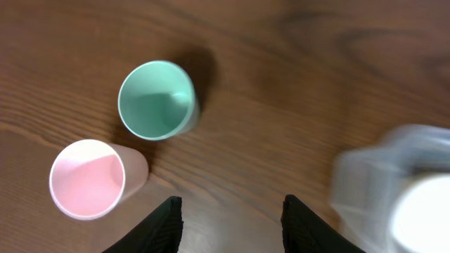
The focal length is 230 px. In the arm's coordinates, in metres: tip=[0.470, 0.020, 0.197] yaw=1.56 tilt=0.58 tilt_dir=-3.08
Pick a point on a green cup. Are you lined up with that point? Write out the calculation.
Green cup: at (158, 105)
Where the gripper would land: (233, 172)
Offset right in the image ~ -0.097 m
Offset up in the image ~ 0.085 m
Image right, in the arm's axes = (cos(yaw), sin(yaw)) = (cos(1.56), sin(1.56)) = (0.011, 1.000)
Image up, in the arm's axes = (-sin(yaw), cos(yaw)) = (-1.000, 0.011)
Move = offset right * image right + offset up * image up = -0.097 * (0.011, 1.000) + 0.085 * (-1.000, 0.011) = (-0.086, -0.096) m
Goal = tip + move = (0.470, 0.020) + (-0.086, -0.096) = (0.384, -0.076) m
Length of the move = sqrt((-0.086)**2 + (-0.096)**2) = 0.129 m
Lined up (within 0.02 m)? 0.129 >= 0.02, so no
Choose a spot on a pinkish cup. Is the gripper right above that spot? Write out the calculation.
Pinkish cup: at (99, 172)
Where the gripper would land: (233, 172)
Offset right in the image ~ -0.166 m
Offset up in the image ~ -0.002 m
Image right, in the arm's axes = (cos(yaw), sin(yaw)) = (cos(1.56), sin(1.56)) = (0.011, 1.000)
Image up, in the arm's axes = (-sin(yaw), cos(yaw)) = (-1.000, 0.011)
Move = offset right * image right + offset up * image up = -0.166 * (0.011, 1.000) + (-0.002) * (-1.000, 0.011) = (0.000, -0.166) m
Goal = tip + move = (0.470, 0.020) + (0.000, -0.166) = (0.470, -0.146) m
Length of the move = sqrt(0.000**2 + (-0.166)**2) = 0.166 m
Lined up (within 0.02 m)? 0.166 >= 0.02, so no
